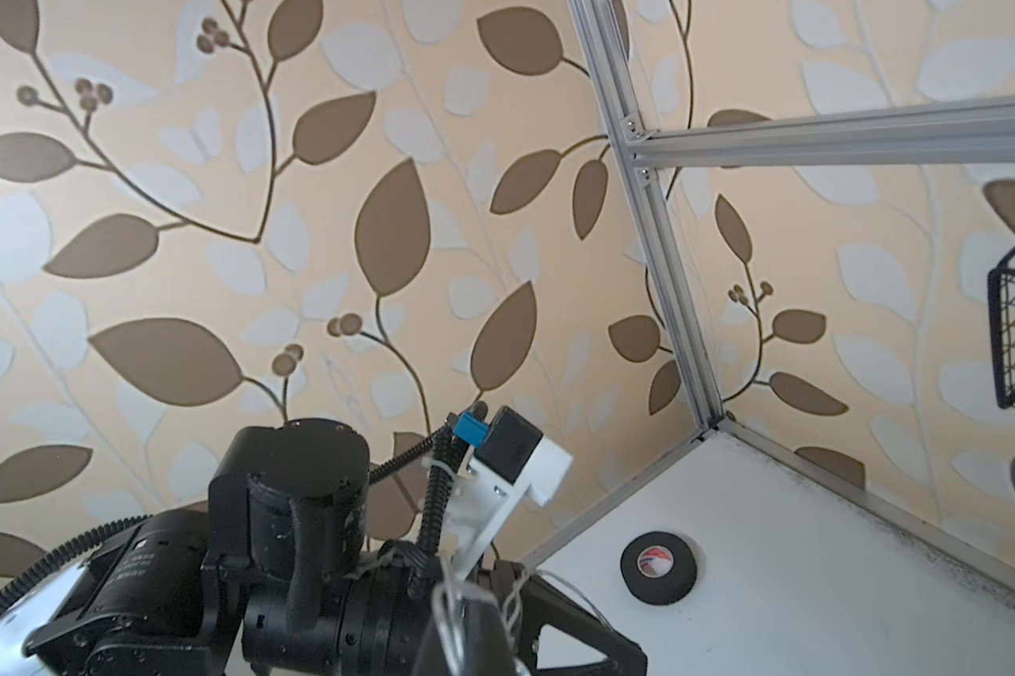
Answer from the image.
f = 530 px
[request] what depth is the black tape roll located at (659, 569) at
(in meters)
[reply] Approximately 0.667 meters.
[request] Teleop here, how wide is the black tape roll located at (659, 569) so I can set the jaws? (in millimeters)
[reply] That'd be about 89 millimeters.
